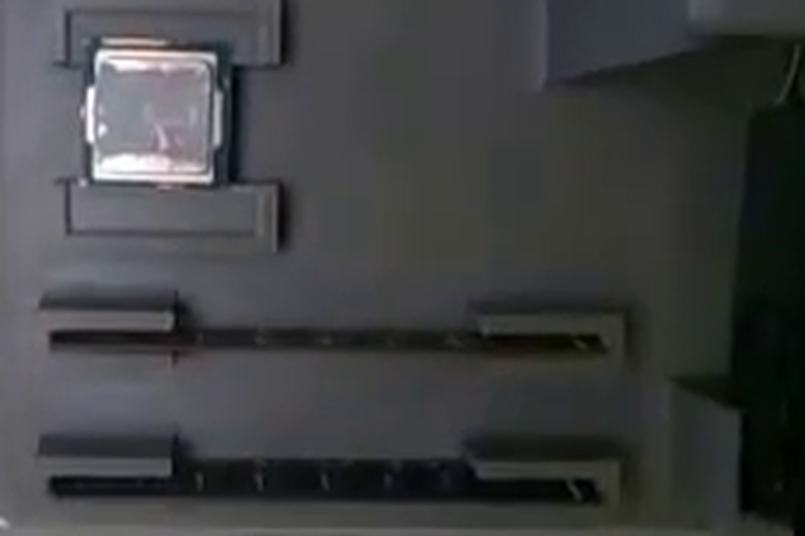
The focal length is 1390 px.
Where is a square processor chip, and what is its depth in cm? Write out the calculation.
Pixel: (155, 106)
Edge pixels: (85, 113), (225, 113)
Size in the image = 225 - 85 = 140 px
Real size ≈ 3.5 cm
Depth = focal length × real size / size in the image = 1390 × 3.5 / 140 = 34.8 cm
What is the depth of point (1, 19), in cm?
35.3
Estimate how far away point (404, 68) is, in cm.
35.3
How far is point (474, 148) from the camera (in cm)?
35.4
